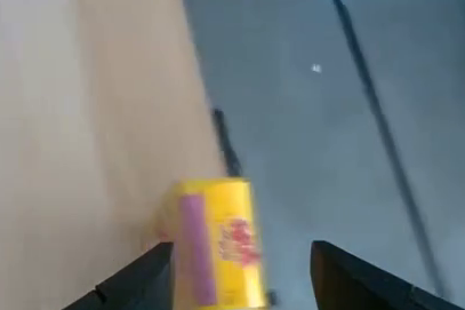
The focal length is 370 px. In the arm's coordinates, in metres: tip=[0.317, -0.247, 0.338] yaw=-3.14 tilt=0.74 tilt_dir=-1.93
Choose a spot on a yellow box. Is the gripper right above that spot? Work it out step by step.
Yellow box: pixel (203, 220)
Going straight down, the gripper lands at: (128, 301)
Gap right in the picture ≈ 0.009 m
Gap up in the picture ≈ 0.031 m
Picture right, in the arm's axes = (cos(yaw), sin(yaw)) = (cos(-3.14), sin(-3.14)) = (-1.000, -0.002)
Picture up, in the arm's axes = (-sin(yaw), cos(yaw)) = (0.002, -1.000)
Move = gap right × picture right + gap up × picture up = 0.009 × (-1.000, -0.002) + 0.031 × (0.002, -1.000) = (-0.009, -0.031) m
New position = tip + move = (0.317, -0.247) + (-0.009, -0.031) = (0.308, -0.278) m
Length of the move = √((-0.009)² + (-0.031)²) = 0.032 m
Lined up (within 0.02 m)? 0.032 ≥ 0.02, so no
